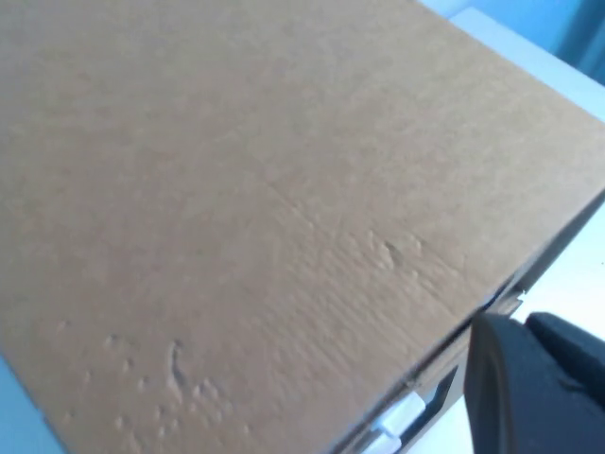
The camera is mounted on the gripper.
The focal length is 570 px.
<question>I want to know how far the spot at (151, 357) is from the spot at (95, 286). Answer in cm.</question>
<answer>about 3.4 cm</answer>
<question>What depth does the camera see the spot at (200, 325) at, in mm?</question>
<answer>about 200 mm</answer>
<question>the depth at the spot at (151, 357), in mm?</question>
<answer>about 191 mm</answer>
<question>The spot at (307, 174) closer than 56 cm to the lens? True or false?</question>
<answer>true</answer>
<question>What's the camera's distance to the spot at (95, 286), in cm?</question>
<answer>about 20.4 cm</answer>
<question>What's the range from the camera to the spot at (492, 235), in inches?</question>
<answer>about 9.3 in</answer>
